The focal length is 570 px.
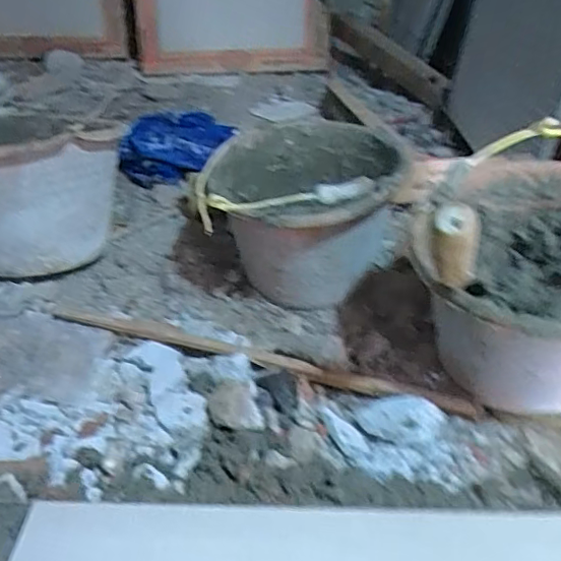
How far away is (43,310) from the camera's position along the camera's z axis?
776 mm

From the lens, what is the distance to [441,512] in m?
0.477

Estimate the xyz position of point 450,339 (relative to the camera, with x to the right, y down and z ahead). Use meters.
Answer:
(0.176, 0.062, 0.587)

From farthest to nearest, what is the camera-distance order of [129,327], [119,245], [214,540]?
[119,245], [129,327], [214,540]

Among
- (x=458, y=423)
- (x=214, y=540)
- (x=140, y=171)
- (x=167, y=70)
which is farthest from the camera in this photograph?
(x=167, y=70)

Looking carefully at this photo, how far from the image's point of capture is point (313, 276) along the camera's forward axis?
0.746 metres

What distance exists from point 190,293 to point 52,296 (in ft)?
0.642

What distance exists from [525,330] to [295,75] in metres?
1.489

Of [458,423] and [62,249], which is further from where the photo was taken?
[62,249]

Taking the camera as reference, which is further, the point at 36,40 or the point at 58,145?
the point at 36,40

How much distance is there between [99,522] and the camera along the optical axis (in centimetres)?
47.5

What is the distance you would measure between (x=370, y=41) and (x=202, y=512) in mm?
1675

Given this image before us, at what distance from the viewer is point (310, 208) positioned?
2.149 feet

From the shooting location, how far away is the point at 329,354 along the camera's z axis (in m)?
0.686

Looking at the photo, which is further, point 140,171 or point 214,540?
point 140,171

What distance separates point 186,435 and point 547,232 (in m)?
0.474

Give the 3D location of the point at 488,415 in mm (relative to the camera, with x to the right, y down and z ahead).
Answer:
(236, 153, 644)

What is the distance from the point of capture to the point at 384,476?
55.7 centimetres

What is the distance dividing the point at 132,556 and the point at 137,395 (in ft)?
0.716

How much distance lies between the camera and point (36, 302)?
30.89 inches

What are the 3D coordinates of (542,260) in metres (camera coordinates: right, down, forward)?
(0.301, -0.023, 0.652)

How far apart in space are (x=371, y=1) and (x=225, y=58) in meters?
0.536

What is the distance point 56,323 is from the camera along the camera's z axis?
0.757m
